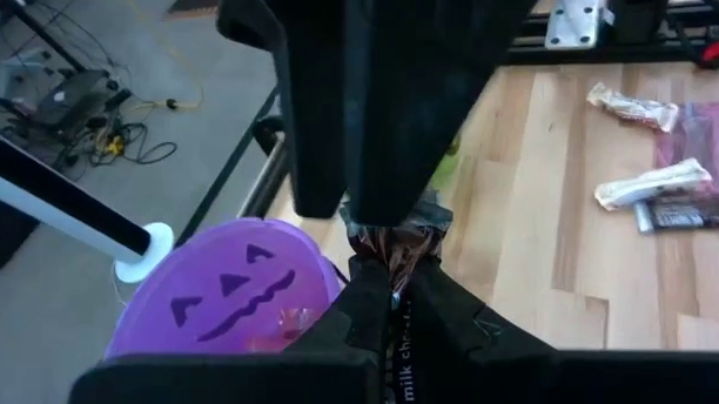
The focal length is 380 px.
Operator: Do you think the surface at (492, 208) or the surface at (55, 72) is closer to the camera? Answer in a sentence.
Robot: Of the surface at (492, 208) and the surface at (55, 72), the shallower in depth is the surface at (492, 208).
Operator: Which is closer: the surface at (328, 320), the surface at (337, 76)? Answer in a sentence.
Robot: Looking at the surface at (328, 320) and the surface at (337, 76), the camera sits closer to the surface at (328, 320).
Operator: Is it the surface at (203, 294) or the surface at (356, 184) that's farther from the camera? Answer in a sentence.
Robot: Comparing the surface at (356, 184) and the surface at (203, 294), the more distant object is the surface at (203, 294).
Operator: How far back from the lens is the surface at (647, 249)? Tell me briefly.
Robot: The surface at (647, 249) is at a depth of 310 mm.
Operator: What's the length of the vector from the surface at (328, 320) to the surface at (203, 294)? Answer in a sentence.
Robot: The distance from the surface at (328, 320) to the surface at (203, 294) is 289 mm.
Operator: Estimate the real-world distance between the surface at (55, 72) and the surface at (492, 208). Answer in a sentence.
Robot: The estimated distance from the surface at (492, 208) to the surface at (55, 72) is 3798 mm.
